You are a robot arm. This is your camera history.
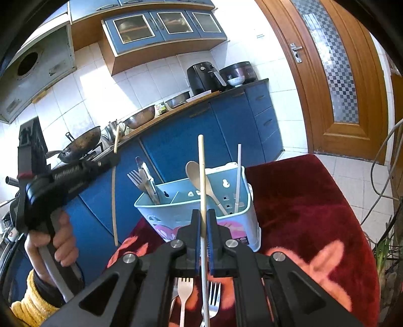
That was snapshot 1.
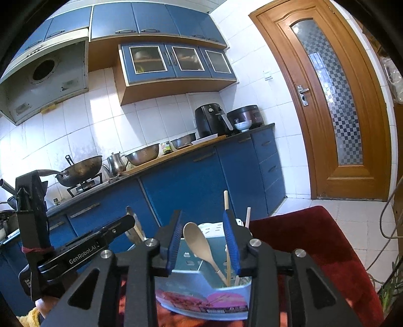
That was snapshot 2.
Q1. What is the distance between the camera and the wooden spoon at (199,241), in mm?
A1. Approx. 190 mm

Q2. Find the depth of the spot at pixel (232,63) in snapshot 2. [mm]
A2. Approx. 1322 mm

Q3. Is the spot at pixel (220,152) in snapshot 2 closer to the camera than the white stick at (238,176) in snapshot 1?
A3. No

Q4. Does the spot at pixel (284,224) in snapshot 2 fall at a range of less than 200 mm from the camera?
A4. No

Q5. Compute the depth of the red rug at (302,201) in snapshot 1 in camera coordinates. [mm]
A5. Approx. 276 mm

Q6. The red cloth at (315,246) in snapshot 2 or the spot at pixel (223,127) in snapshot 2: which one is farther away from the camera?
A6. The spot at pixel (223,127) in snapshot 2

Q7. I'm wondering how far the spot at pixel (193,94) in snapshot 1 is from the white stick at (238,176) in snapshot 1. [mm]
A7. Approx. 1191 mm

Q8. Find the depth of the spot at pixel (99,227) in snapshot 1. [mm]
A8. Approx. 592 mm

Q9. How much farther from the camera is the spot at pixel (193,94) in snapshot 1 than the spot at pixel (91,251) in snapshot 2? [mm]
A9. 1083 mm

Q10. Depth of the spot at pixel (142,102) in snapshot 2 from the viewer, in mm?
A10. Approx. 1134 mm

